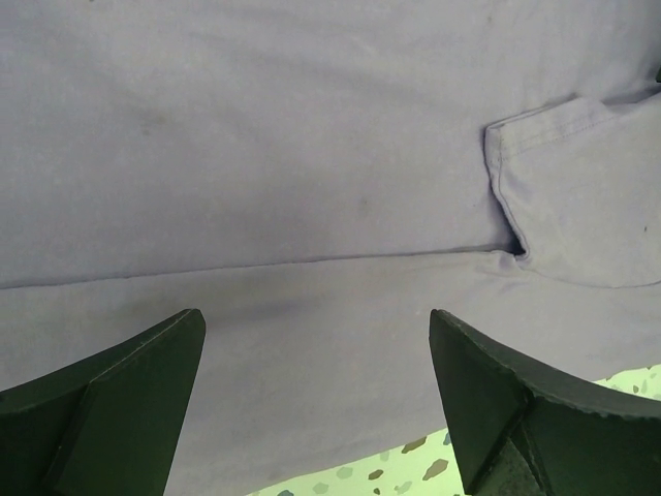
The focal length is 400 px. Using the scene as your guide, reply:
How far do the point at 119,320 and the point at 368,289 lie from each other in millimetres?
123

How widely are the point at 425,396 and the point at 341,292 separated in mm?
93

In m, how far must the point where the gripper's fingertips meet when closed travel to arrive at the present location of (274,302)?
0.060

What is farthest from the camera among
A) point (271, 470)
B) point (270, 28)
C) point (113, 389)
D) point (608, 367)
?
point (608, 367)

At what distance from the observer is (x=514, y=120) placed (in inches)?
9.73

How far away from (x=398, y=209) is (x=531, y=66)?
12.8 cm

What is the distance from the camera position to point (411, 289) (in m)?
0.235

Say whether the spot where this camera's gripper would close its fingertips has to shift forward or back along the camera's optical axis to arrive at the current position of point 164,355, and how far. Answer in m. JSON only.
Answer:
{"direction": "back", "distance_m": 0.035}

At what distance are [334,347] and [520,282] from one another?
137 millimetres

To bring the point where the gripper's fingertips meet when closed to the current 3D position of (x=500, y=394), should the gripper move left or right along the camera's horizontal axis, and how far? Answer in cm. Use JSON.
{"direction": "right", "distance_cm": 4.3}

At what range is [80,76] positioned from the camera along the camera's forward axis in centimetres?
15.8

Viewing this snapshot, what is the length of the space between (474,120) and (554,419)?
205mm

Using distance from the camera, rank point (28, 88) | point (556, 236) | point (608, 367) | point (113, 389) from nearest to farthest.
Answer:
point (113, 389), point (28, 88), point (556, 236), point (608, 367)

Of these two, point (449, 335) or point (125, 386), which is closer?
point (125, 386)

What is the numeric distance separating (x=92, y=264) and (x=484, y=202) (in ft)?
0.700

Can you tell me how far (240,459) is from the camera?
21.0 cm

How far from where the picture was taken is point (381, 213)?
0.723ft

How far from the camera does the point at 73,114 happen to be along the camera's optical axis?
0.159 metres

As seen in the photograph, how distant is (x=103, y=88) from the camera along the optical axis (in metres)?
0.161

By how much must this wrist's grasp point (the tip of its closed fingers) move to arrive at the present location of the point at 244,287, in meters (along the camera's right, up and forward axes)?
(-0.037, 0.007, 0.048)

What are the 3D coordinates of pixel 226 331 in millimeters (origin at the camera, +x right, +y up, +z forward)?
(-54, -39, 196)

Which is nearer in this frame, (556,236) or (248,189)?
(248,189)

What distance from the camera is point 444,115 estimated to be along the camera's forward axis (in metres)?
0.227

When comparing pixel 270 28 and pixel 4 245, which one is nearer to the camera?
pixel 4 245

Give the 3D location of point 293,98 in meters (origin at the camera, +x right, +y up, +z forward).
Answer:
(-0.021, 0.073, 0.192)

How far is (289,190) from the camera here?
198 millimetres

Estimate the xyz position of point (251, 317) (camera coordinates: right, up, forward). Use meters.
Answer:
(-0.043, -0.033, 0.200)
